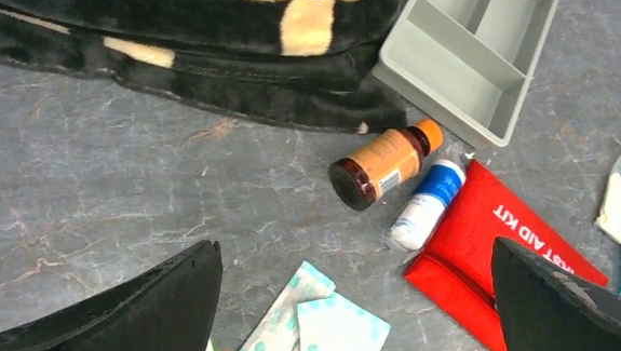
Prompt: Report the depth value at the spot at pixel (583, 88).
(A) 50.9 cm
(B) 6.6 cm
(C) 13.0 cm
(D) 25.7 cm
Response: A

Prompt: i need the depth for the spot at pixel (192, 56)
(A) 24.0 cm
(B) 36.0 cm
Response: B

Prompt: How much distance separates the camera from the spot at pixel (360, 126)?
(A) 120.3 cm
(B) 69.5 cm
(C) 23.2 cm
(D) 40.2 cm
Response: D

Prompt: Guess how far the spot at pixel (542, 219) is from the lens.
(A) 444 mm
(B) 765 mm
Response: A

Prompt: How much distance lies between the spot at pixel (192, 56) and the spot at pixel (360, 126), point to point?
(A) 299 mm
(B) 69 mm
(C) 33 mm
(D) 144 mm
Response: D

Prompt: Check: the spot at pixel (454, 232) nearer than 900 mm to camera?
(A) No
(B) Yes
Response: B

